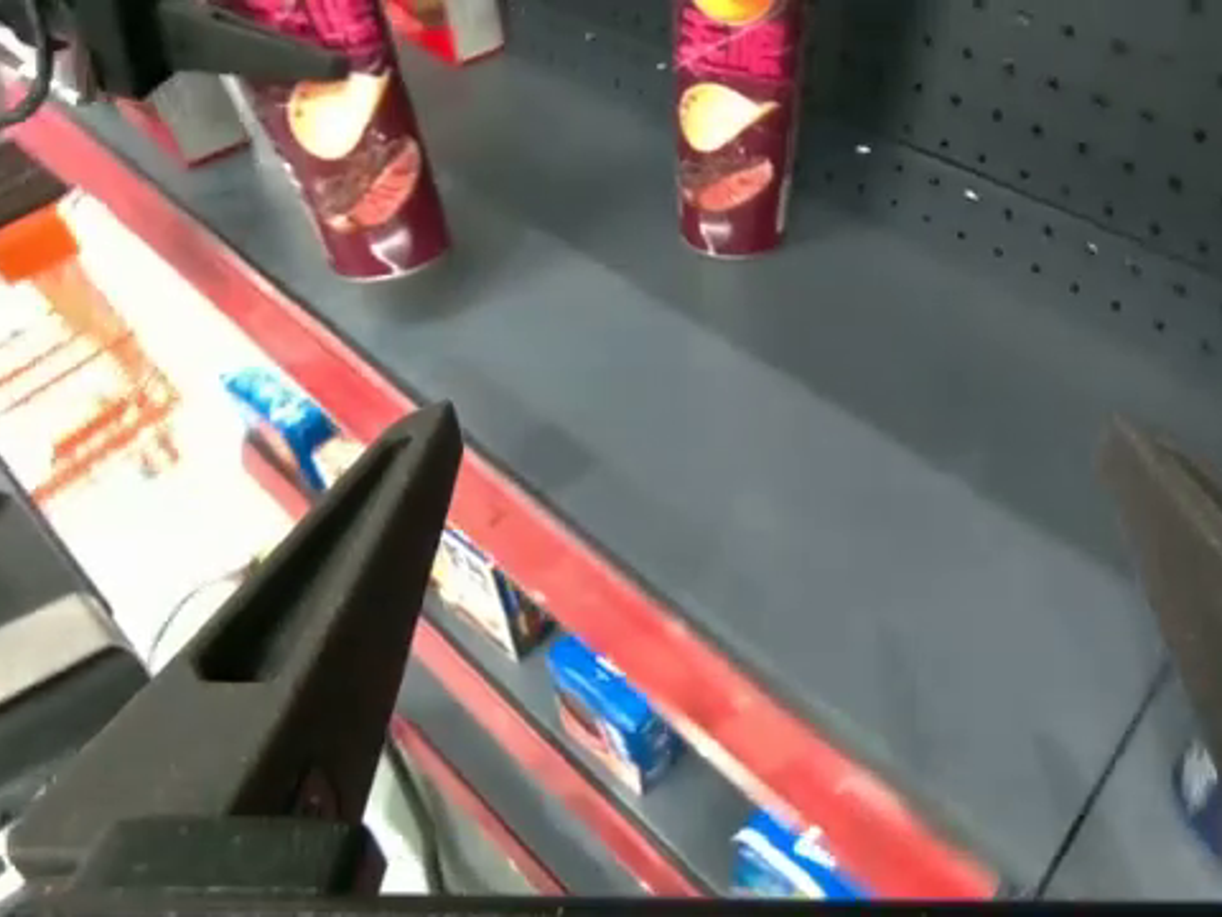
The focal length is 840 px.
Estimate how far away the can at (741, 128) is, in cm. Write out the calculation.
True span ≈ 6.3 cm
Edges: (678, 128), (795, 128)
Apparent span = 795 - 678 = 117 px
Distance = focal length · true span / apparent span = 840 · 6.3 / 117 = 45.2 cm
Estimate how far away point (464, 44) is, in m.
0.636
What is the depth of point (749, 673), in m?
0.327
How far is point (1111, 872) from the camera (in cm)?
27.6
